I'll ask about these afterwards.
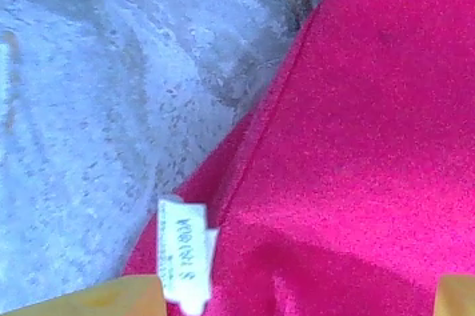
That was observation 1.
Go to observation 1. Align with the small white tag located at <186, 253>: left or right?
left
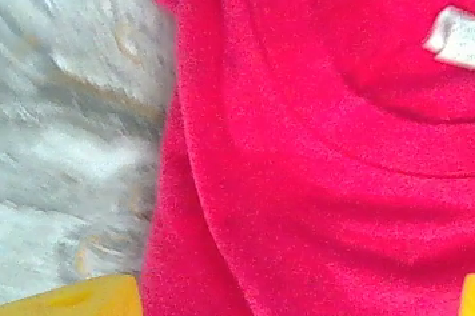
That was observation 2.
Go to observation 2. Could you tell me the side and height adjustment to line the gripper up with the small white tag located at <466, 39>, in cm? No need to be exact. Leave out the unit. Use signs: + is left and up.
(-6, 1)
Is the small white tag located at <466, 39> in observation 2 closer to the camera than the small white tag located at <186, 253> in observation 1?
No
